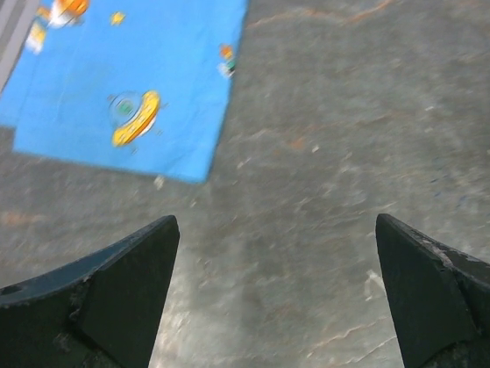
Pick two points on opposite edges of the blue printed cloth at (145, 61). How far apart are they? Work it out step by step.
Physical span ≈ 17.8 cm
Opposite edges: (28, 39), (230, 77)
Span in the image = √((230 − 28)² + (77 − 39)²) = 206 px
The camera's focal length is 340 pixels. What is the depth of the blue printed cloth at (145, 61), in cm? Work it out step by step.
Depth = focal length × physical span / span in the image = 340 × 17.8 / 206 = 29.4 cm
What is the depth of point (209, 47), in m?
0.316
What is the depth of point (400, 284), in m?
0.118
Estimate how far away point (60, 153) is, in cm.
28.2
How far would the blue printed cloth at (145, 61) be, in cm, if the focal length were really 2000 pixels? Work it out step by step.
Depth = focal length × physical span / span in the image = 2000 × 17.8 / 206 = 172.8 cm
